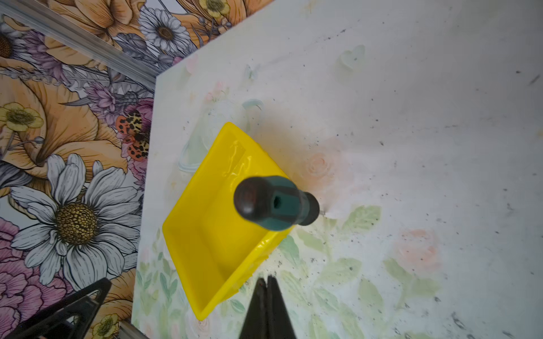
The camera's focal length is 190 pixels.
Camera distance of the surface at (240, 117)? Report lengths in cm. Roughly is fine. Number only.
39
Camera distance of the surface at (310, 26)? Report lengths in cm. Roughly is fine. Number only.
33
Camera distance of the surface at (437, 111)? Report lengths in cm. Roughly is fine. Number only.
22
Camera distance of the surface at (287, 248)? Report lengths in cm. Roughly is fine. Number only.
30
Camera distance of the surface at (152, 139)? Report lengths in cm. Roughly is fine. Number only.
58
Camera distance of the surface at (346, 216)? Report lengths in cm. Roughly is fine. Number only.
26
